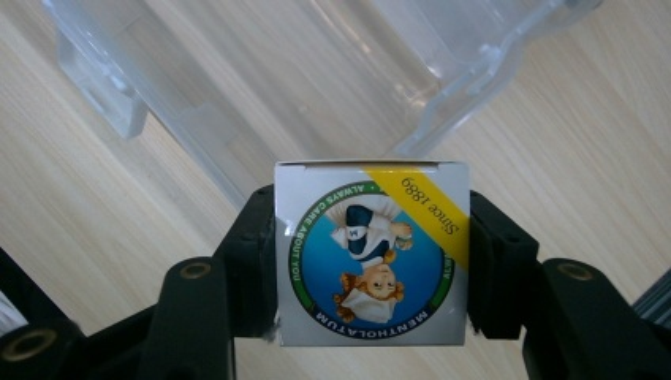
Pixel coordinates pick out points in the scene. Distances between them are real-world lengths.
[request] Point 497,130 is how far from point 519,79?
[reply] Around 49 millimetres.
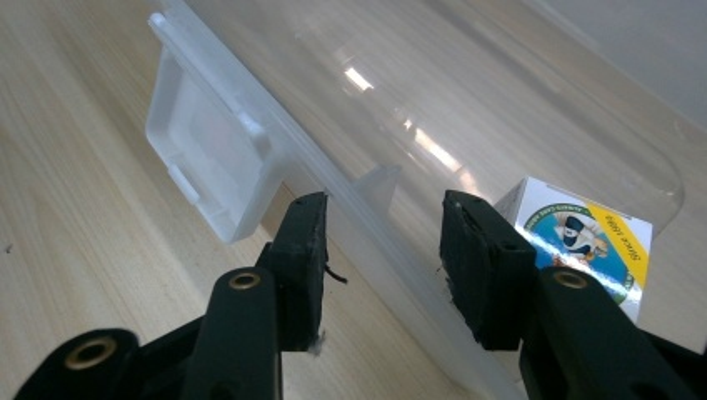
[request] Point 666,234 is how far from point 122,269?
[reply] Around 290 millimetres.
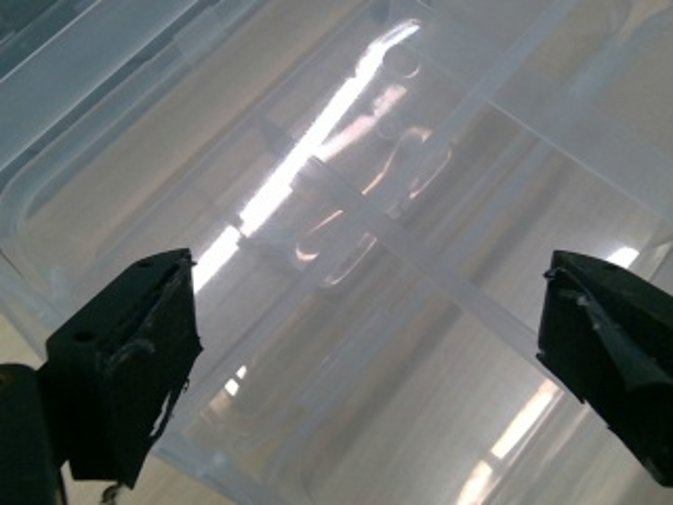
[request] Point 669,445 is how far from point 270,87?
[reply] Around 324 millimetres.
